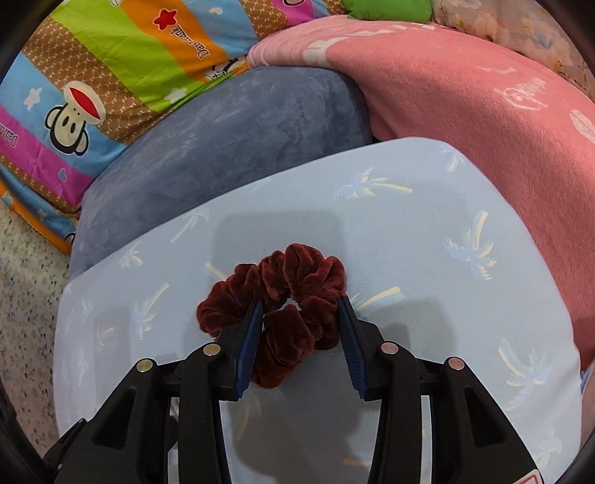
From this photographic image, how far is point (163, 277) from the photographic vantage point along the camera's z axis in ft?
0.576

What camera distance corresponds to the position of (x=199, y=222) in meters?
0.196

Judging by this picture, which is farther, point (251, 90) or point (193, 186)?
point (251, 90)

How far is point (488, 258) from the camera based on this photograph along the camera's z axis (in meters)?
0.110

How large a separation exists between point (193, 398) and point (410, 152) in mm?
219

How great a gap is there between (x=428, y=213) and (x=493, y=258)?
0.056m

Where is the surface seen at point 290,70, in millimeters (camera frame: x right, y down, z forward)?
(-19, -401, 399)

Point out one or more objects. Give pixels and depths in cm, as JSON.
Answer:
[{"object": "scrunchie", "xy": [289, 293], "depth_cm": 11.7}]

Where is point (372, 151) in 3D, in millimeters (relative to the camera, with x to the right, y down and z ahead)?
(65, -87, 183)

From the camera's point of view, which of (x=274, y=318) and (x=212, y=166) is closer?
(x=274, y=318)

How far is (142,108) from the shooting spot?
0.437m

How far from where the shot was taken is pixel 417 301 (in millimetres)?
114

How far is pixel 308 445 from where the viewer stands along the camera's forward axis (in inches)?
3.52

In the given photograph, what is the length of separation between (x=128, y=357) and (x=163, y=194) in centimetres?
25.5

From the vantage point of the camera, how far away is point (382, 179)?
0.536 ft

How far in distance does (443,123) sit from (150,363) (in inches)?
14.41

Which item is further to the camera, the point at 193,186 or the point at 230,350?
the point at 193,186

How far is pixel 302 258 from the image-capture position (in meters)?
0.116
